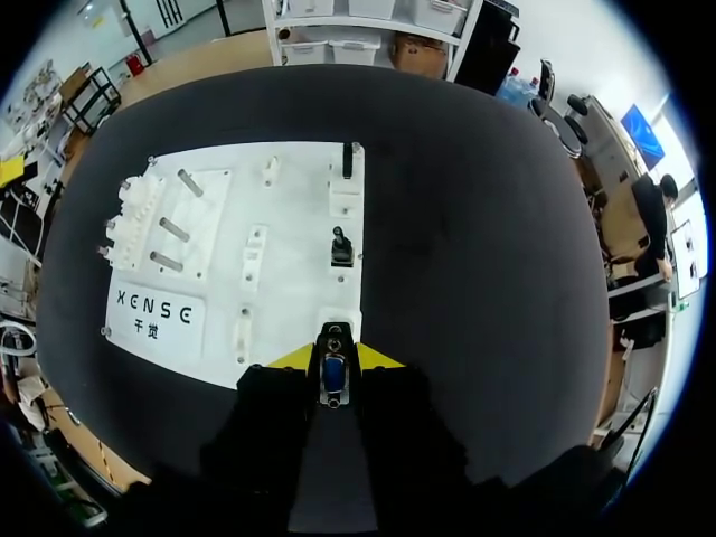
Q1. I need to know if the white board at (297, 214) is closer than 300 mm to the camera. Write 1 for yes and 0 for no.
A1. 1

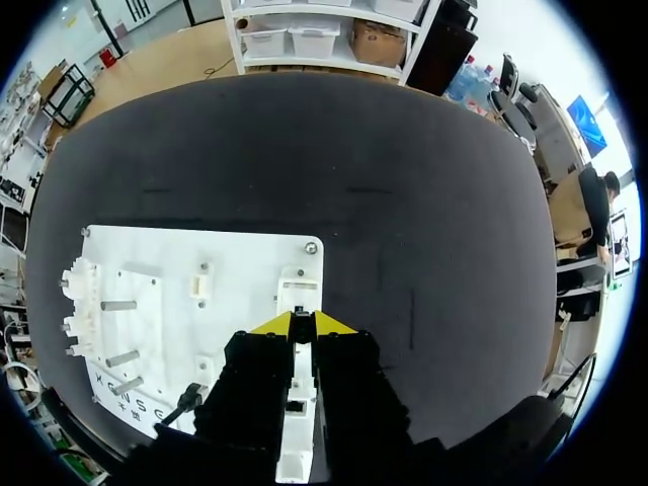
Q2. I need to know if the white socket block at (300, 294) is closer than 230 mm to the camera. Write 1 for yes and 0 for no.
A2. 1

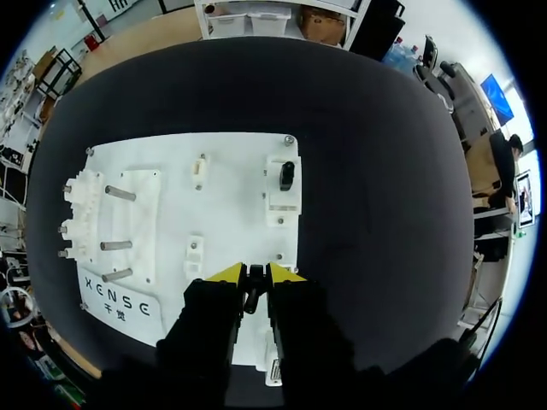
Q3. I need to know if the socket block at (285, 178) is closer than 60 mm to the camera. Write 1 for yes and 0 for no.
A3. 0

